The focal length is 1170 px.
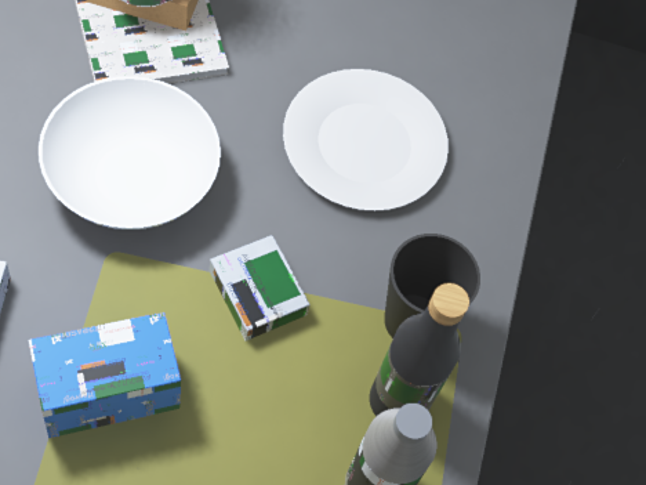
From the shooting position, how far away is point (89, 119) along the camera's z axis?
1.225 meters

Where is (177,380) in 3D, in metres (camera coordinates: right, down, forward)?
(-0.130, 0.123, 1.050)

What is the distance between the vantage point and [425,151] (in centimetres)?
127.7

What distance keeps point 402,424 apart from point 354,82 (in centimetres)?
48.9

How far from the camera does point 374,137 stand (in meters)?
1.284

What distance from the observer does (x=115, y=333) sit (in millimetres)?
1064

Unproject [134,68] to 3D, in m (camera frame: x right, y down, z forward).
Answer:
(-0.203, -0.188, 1.274)

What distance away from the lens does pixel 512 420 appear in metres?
2.023

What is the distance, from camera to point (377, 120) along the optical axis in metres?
1.295

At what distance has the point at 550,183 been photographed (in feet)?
7.428

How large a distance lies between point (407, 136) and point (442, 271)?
202 mm

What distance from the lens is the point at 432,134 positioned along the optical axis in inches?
50.63

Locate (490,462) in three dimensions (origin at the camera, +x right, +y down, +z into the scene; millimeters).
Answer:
(285, 374, 1982)

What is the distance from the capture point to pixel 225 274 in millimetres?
1158
